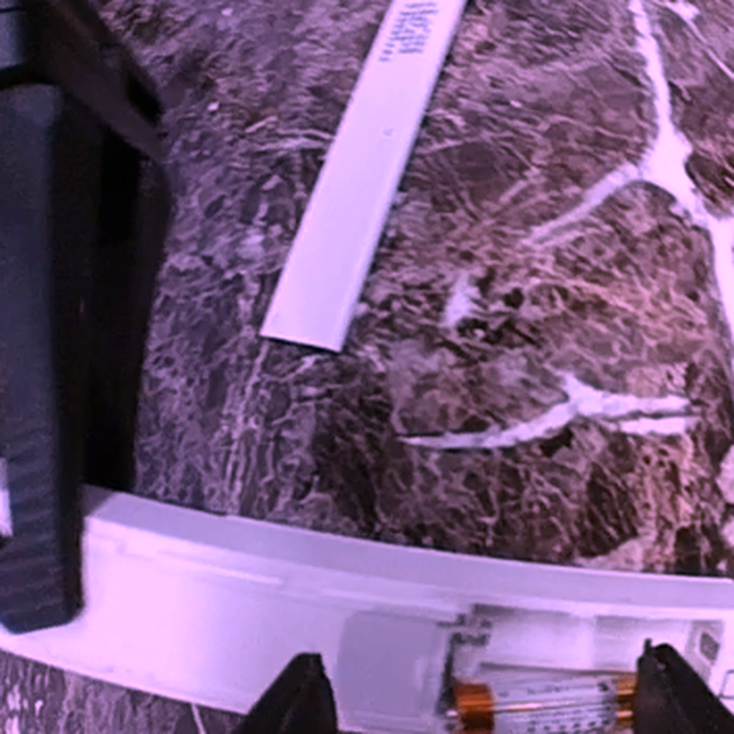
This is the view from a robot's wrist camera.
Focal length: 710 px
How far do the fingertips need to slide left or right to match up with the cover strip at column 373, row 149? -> 3.3 cm to the left
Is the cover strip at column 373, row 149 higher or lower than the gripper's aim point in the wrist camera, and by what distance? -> 4.3 cm up
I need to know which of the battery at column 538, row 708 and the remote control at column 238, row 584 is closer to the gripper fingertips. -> The battery
